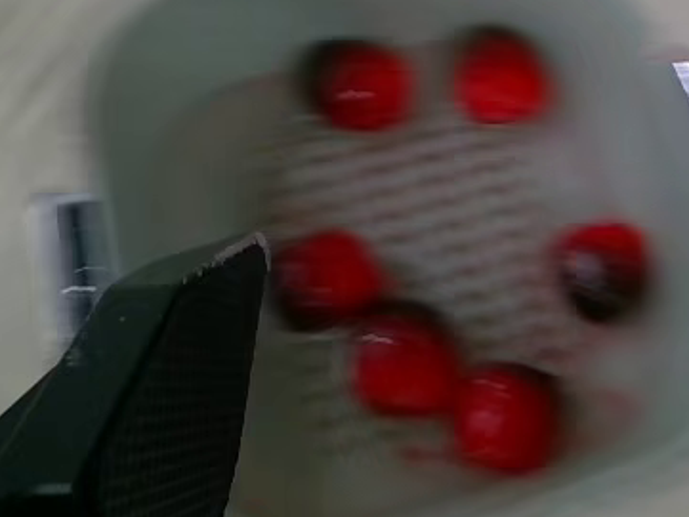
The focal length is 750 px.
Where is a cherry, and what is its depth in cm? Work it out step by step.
Pixel: (506, 411)
Edge pixels: (503, 472), (515, 364)
Span in pixels = √((515 − 503)² + (472 − 364)²) = 109 px
Real span ≈ 2.9 cm
Depth = focal length × real span ÷ span in pixels = 750 × 2.9 ÷ 109 = 20.0 cm
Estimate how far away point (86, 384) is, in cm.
6.1
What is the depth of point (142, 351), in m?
0.064
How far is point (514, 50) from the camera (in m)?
0.226
